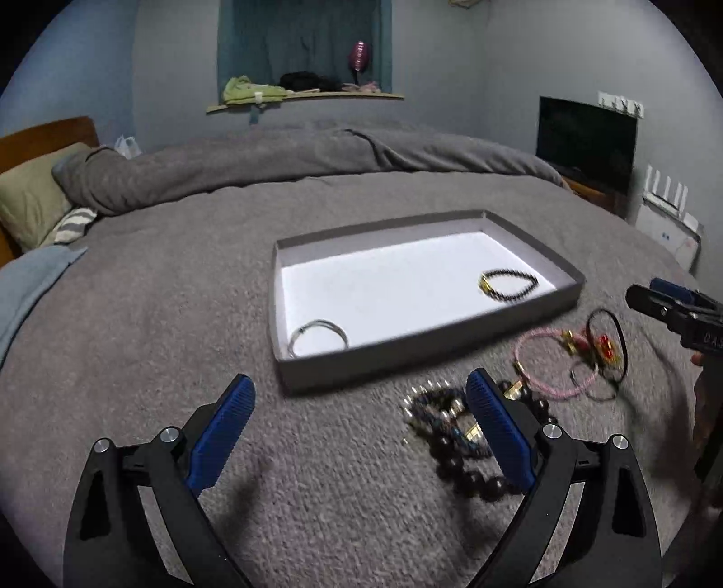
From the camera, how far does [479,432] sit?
0.14 m

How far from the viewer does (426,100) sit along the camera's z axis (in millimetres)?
1994

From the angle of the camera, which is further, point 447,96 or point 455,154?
point 447,96

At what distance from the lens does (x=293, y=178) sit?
0.67 m

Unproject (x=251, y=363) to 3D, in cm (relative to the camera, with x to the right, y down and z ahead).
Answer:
(-8.5, 5.0, 20.1)

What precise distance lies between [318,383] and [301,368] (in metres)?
0.02

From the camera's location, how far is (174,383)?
18.1cm

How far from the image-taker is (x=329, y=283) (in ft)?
0.95

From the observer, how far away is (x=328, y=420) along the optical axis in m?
0.16

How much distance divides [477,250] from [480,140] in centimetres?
71.1

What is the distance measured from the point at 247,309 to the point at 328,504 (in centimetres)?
19.7

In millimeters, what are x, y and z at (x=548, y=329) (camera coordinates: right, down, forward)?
(166, 27, 207)

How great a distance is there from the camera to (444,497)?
11.4cm

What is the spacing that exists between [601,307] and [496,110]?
2391mm

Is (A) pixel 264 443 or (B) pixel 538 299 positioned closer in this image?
(A) pixel 264 443

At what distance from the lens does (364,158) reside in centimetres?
69.8

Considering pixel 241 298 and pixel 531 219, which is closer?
pixel 241 298
